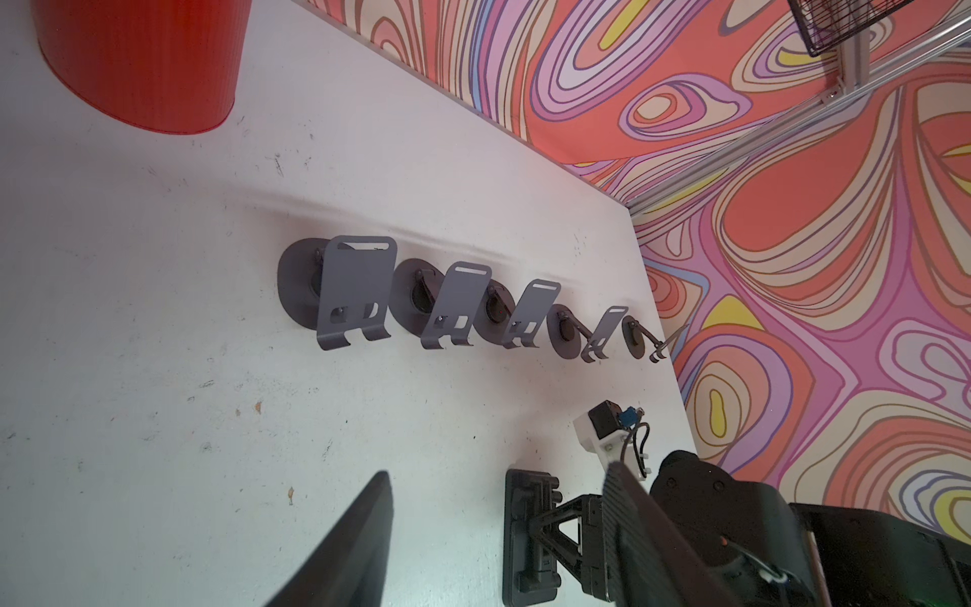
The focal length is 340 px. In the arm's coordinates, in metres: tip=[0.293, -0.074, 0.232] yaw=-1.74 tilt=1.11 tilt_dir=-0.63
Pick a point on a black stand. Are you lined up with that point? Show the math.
Black stand: pixel (537, 545)
Going straight down, the gripper lands at: (282, 486)
Offset right in the picture ≈ 0.246 m
Offset up in the picture ≈ -0.053 m
Picture right, in the arm's axes = (cos(yaw), sin(yaw)) = (cos(-1.74), sin(-1.74)) = (-0.168, -0.986)
Picture up, in the arm's axes = (-sin(yaw), cos(yaw)) = (0.986, -0.168)
Move = offset right × picture right + offset up × picture up = 0.246 × (-0.168, -0.986) + (-0.053) × (0.986, -0.168) = (-0.094, -0.234) m
Goal = tip + move = (0.293, -0.074) + (-0.094, -0.234) = (0.199, -0.308) m
Distance to move = √((-0.094)² + (-0.234)²) = 0.252 m
Lined up (within 0.02 m)? 0.252 ≥ 0.02, so no
